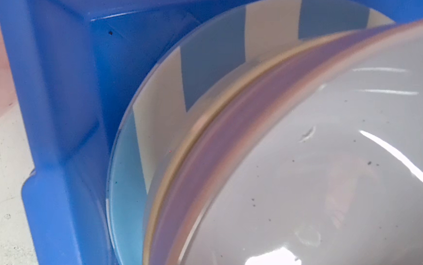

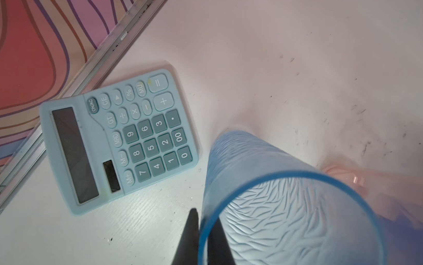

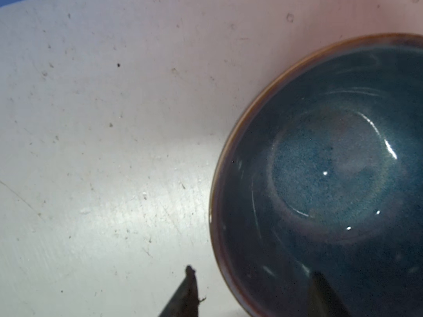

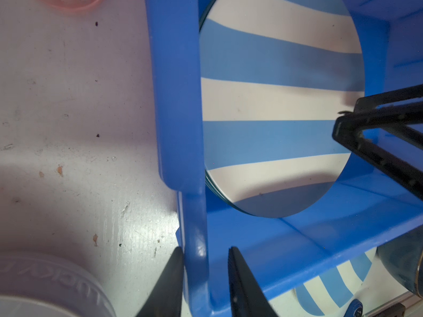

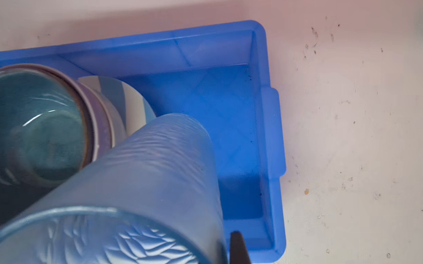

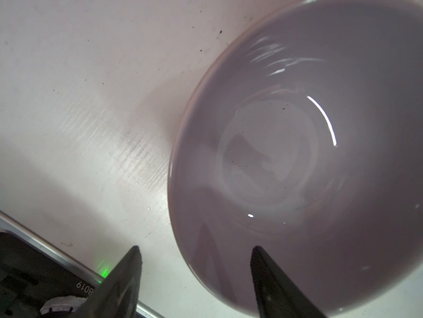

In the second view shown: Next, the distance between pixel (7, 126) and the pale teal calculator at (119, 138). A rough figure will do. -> About 18 cm, straight-line.
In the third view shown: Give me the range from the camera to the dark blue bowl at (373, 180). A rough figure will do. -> I'd say 16 cm.
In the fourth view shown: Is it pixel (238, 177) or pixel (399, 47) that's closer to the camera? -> Looks like pixel (238, 177).
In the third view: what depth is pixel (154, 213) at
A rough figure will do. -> Close to 19 cm.
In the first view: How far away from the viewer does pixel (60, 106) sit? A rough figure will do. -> Pixel (60, 106) sits about 12 cm away.
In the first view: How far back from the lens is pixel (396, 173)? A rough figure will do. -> Approximately 14 cm.
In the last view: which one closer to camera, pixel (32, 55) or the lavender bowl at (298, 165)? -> That would be pixel (32, 55).
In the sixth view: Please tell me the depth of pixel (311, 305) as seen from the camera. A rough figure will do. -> About 6 cm.
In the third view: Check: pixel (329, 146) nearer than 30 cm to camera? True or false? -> True.
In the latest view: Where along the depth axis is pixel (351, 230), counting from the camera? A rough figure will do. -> Around 14 cm.
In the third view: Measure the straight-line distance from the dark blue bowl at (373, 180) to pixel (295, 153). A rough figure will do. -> Estimated: 6 cm.
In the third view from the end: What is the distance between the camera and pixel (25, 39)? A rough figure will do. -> About 12 cm.
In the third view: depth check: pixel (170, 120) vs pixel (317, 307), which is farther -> The more distant is pixel (170, 120).
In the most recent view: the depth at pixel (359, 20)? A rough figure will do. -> Roughly 8 cm.
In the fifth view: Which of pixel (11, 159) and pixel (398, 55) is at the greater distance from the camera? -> Pixel (398, 55) lies farther out.
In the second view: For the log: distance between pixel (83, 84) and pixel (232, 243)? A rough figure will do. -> Straight line: 29 cm.
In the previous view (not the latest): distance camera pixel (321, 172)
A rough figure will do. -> 32 cm or so.
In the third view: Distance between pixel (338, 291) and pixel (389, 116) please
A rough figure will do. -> The distance is about 10 cm.
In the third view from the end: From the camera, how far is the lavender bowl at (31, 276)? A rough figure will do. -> The depth is 10 cm.
